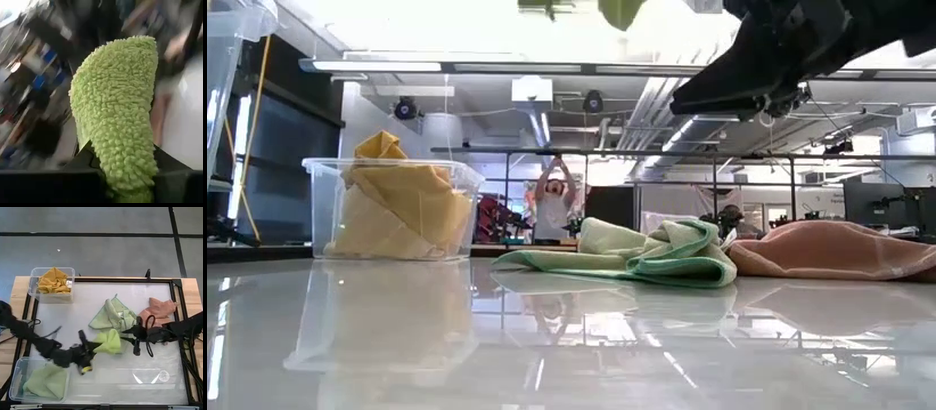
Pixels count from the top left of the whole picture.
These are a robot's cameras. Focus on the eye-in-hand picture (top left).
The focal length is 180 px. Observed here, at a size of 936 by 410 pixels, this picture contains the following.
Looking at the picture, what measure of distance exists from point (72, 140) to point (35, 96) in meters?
1.608

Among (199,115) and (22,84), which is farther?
(22,84)

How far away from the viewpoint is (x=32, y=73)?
432.7 centimetres

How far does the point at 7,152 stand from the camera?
3.670 metres

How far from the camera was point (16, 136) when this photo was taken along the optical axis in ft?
12.496

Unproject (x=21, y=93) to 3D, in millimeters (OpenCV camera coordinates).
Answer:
(-1854, -188, 4184)

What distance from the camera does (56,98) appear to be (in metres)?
4.399

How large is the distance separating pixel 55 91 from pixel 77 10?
432.1 cm

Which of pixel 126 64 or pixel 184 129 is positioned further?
pixel 184 129

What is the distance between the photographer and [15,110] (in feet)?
13.386

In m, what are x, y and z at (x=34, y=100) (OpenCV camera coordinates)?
(-1.555, -0.019, 4.228)

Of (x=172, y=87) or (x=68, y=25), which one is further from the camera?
(x=172, y=87)

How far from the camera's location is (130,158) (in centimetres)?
6.3

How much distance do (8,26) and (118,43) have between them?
4.965 metres

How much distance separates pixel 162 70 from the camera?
1.924 ft

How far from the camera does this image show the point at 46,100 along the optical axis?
169.94 inches

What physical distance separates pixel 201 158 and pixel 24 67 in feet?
14.879
